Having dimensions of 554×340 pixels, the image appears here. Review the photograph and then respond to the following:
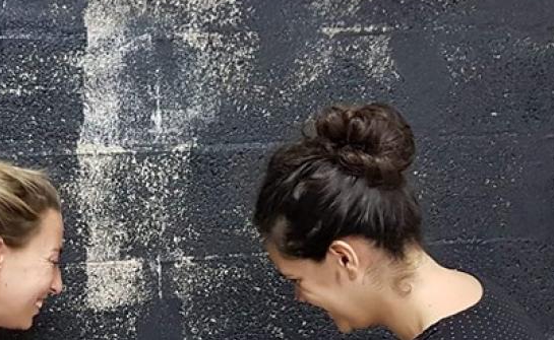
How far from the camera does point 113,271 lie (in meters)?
1.70

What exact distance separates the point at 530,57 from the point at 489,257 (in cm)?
43

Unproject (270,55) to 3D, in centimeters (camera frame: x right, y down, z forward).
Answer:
(-2, -23, 178)

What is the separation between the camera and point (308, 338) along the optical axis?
1.85 metres

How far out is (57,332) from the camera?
1.67 m

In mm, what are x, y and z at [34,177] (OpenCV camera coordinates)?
(-396, 10, 1381)

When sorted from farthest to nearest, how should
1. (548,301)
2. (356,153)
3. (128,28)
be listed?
(548,301) → (128,28) → (356,153)

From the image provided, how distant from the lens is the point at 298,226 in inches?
51.9

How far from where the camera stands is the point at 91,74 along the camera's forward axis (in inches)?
65.8

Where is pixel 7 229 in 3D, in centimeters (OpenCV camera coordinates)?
(-42, 9, 131)

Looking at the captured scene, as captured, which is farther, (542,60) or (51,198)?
(542,60)

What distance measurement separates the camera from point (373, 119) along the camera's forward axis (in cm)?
134

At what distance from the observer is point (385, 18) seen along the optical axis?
1.86 meters

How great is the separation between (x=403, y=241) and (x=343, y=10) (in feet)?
2.13

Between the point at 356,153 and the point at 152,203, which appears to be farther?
the point at 152,203

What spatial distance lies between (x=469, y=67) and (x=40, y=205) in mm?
995

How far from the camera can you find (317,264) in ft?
4.42

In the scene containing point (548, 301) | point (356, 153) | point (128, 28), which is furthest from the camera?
point (548, 301)

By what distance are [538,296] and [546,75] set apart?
477mm

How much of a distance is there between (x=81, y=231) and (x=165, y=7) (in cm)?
47

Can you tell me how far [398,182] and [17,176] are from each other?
0.59 metres

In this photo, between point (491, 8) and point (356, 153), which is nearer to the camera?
point (356, 153)

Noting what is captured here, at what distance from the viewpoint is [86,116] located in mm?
1668
